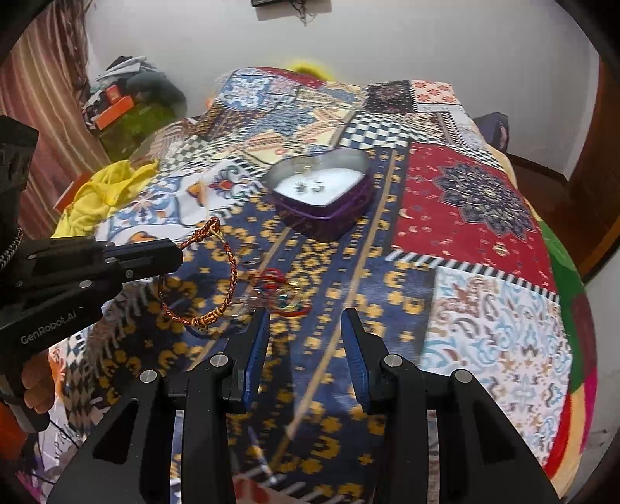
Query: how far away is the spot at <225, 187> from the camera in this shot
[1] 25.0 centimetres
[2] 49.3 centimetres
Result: 1
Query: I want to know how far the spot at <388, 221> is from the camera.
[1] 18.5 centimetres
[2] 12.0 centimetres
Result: 1
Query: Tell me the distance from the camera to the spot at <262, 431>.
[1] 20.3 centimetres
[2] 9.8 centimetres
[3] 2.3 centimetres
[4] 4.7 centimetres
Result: 2
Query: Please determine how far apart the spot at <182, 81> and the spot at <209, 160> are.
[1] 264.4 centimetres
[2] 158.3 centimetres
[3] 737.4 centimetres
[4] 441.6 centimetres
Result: 2
